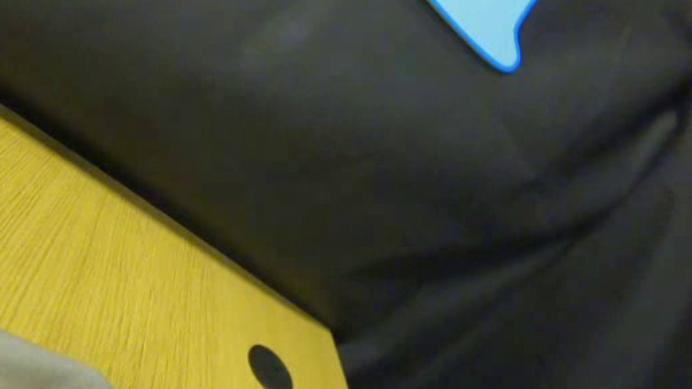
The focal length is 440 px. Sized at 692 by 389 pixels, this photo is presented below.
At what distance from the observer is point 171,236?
0.389 meters

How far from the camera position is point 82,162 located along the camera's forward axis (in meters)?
0.359

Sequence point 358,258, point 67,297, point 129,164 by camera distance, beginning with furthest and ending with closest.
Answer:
1. point 358,258
2. point 129,164
3. point 67,297

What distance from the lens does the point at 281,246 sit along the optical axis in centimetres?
45.5

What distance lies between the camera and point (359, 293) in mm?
537

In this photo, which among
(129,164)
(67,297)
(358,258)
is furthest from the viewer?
(358,258)

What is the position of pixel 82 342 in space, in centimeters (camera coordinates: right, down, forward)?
(-14.1, 9.4, 19.1)

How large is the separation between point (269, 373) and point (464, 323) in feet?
1.421

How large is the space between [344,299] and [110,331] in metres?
0.350

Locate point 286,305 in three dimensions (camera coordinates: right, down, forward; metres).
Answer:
(-0.066, 0.149, 0.496)

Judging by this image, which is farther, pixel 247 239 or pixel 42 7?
pixel 247 239

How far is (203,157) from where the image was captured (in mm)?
374

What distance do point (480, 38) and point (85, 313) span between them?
0.448 meters

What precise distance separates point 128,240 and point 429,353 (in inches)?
21.81

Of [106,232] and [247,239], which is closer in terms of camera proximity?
[106,232]

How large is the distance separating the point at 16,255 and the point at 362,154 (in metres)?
0.316

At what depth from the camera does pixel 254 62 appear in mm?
344

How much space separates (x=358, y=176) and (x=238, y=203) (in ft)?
0.402

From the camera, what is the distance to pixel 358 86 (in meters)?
0.386

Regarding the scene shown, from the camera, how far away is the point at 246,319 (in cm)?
38.4

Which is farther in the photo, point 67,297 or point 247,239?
point 247,239

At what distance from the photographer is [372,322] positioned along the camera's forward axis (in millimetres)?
585

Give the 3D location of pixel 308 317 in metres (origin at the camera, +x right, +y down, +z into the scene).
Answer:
(-0.042, 0.176, 0.531)
